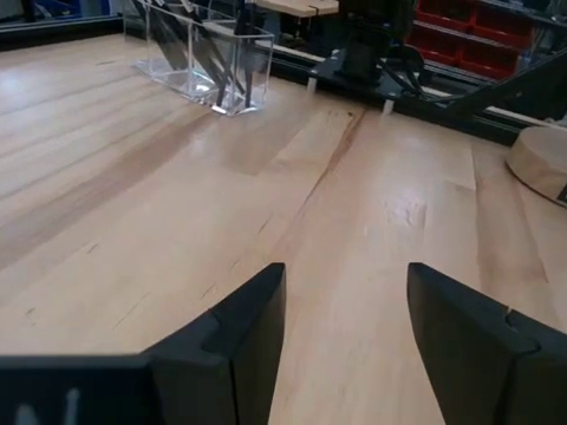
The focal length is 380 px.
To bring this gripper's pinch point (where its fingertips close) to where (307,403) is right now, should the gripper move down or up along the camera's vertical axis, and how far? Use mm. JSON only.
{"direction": "down", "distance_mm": 62}

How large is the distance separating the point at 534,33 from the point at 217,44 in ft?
12.17

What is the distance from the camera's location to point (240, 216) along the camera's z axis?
0.26m

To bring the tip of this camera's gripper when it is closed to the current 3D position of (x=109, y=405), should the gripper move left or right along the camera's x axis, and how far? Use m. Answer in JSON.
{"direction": "left", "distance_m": 0.035}

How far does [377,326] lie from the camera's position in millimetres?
202

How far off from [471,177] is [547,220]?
0.08 meters

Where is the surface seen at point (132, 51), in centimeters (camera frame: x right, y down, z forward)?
(-19.9, -21.5, 52.5)

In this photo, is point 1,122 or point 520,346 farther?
point 1,122

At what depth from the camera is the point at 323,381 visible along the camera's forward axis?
17.1 centimetres

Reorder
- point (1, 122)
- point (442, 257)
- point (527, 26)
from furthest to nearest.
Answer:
point (527, 26), point (1, 122), point (442, 257)

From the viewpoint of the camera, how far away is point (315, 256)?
0.793ft

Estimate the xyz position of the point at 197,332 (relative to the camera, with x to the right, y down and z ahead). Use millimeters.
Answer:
(-15, 21, 68)

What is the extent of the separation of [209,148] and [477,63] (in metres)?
3.79

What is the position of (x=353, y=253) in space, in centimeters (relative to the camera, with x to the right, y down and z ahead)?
(4.7, 2.7, 24.9)

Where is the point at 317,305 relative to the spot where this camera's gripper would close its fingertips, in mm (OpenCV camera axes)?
(0, 31, 101)

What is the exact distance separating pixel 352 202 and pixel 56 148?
0.750 ft

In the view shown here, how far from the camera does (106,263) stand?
21.2cm

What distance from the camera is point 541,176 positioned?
361mm

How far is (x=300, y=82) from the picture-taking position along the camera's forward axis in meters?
0.53

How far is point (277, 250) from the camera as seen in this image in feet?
0.79

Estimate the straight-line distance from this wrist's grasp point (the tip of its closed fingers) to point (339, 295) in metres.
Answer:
0.11

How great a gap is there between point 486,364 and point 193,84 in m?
0.41

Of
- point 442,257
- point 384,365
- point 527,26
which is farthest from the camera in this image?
point 527,26

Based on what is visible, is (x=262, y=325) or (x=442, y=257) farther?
(x=442, y=257)

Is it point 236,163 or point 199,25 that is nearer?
point 236,163

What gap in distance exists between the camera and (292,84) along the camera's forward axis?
524 millimetres

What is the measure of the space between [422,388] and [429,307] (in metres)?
0.11
